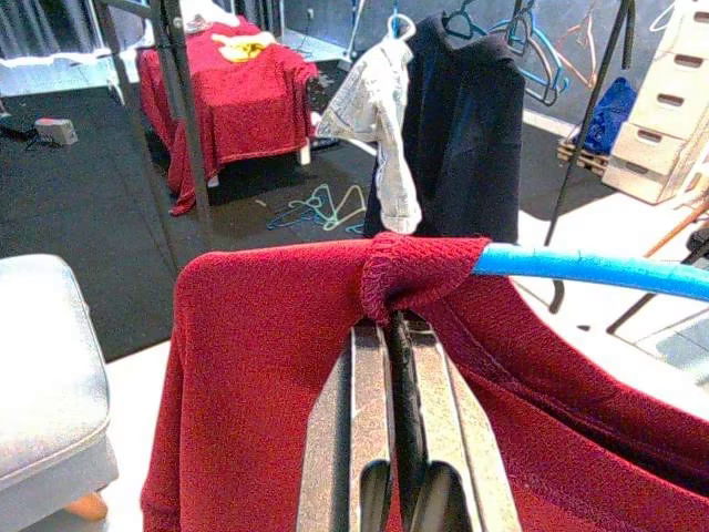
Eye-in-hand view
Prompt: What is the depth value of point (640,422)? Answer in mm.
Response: Maybe 95mm.

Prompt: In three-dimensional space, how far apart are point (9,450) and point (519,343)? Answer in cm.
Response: Somewhere around 76.9cm.

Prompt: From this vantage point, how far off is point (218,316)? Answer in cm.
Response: Approximately 12.8cm.

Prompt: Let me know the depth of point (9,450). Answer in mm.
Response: The camera is 613mm from point (9,450).

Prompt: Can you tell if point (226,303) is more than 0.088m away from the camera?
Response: Yes

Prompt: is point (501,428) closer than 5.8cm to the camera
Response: No

